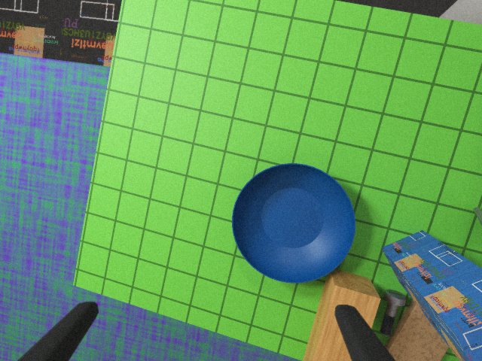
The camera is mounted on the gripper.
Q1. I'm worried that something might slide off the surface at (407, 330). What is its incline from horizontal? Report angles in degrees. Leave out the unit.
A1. 0

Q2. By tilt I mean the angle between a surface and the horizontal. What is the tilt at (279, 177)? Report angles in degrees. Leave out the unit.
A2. 37

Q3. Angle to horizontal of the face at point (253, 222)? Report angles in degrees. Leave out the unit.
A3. 33

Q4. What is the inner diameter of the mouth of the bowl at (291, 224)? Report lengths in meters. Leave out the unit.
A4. 0.134

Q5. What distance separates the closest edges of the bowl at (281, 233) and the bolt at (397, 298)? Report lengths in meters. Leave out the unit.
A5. 0.070

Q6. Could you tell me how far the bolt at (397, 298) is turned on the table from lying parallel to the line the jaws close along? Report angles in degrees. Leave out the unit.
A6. 78

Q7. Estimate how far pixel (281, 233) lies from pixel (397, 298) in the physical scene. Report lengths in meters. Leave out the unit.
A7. 0.146

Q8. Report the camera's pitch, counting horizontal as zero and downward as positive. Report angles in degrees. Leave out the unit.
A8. 79

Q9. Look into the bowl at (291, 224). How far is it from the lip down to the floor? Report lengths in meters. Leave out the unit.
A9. 0.032

